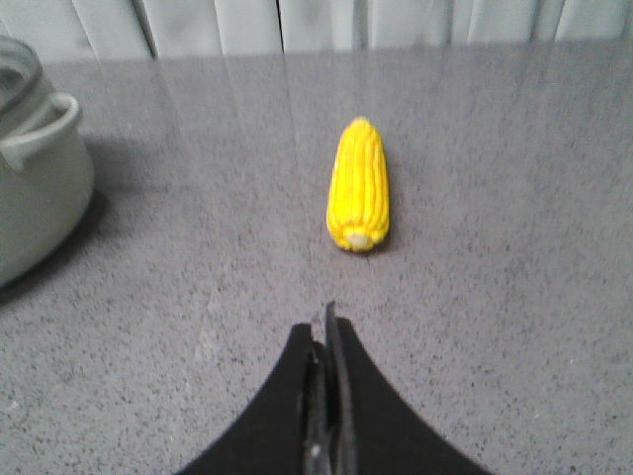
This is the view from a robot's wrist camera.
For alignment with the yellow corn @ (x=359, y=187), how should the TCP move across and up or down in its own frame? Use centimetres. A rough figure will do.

3 centimeters right; 4 centimeters down

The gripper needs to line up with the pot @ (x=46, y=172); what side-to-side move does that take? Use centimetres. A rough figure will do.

21 centimeters left

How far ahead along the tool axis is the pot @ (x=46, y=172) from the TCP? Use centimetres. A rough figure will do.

27 centimeters

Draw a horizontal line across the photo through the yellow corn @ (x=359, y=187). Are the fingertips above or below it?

below

